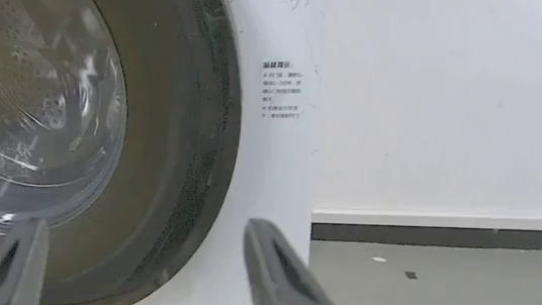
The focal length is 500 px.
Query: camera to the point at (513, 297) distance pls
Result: Around 949 millimetres.
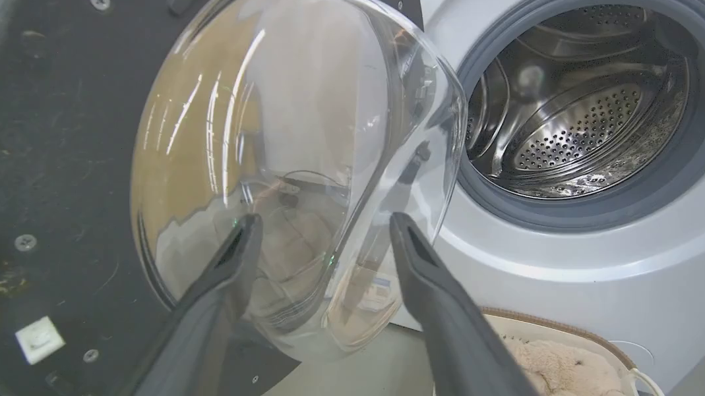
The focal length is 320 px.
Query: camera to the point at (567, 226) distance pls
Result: Around 509 millimetres.
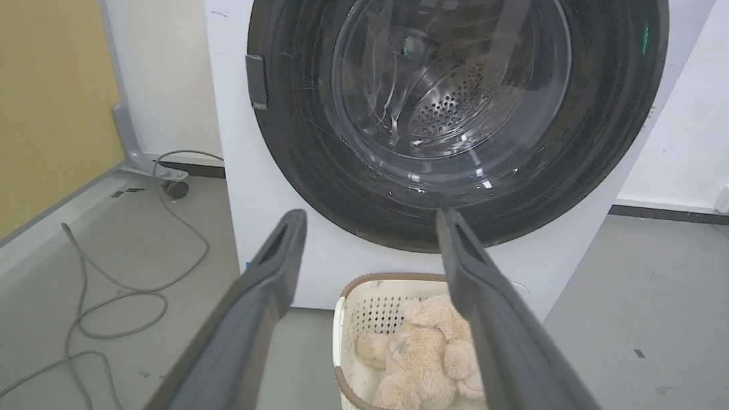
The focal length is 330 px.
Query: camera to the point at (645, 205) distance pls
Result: Around 1088 millimetres.
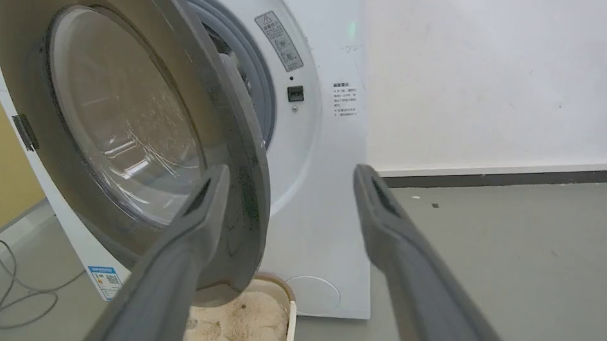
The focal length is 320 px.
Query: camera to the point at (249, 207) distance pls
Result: Around 266 millimetres.
